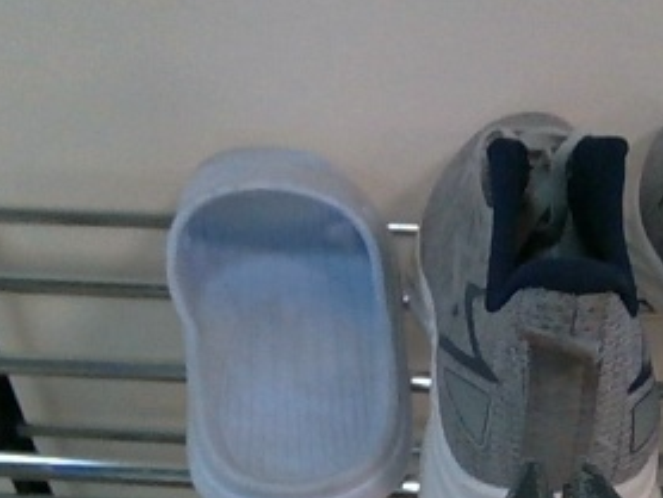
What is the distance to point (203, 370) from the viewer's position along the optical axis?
0.368 metres

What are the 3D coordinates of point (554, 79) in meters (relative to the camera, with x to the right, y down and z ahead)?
(0.107, -0.082, 0.449)

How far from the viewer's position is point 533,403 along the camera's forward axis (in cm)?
24.4

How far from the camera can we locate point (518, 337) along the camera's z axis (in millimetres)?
241

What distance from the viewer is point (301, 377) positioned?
0.373 m

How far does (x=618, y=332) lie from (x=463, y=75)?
9.63 inches

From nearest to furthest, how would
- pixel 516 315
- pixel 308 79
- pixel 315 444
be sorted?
pixel 516 315 → pixel 315 444 → pixel 308 79

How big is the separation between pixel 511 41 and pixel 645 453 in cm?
24.1

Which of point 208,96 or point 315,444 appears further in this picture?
point 208,96

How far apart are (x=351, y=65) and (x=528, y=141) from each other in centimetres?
14.2

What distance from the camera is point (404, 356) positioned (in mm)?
389

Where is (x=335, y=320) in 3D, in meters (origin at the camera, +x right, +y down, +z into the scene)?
(0.002, 0.030, 0.400)

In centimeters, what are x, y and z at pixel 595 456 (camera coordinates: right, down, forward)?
(7.1, 5.6, 24.9)

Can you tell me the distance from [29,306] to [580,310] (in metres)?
0.434

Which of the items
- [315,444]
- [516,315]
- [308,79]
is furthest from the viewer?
[308,79]

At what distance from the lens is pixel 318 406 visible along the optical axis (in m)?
0.361

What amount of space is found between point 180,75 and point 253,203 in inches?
4.10

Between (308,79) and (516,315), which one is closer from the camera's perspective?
(516,315)

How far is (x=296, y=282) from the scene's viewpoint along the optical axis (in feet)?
1.358

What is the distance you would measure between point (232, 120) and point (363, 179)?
7.2 cm

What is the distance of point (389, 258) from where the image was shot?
41.2 centimetres

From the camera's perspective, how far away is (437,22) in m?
0.445

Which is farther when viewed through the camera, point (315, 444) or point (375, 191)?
point (375, 191)
